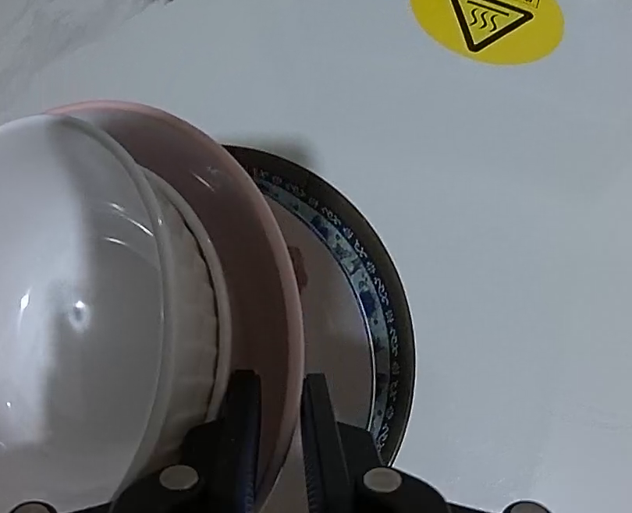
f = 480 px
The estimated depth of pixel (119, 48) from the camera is 290 millimeters.
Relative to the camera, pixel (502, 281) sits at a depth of 211 millimeters.
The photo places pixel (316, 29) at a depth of 267 millimeters.
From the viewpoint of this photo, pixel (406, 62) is 251 millimeters away.
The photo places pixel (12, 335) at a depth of 143 millimeters.
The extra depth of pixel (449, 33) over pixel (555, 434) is 65 millimeters.
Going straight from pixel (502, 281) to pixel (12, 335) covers 205 millimeters.
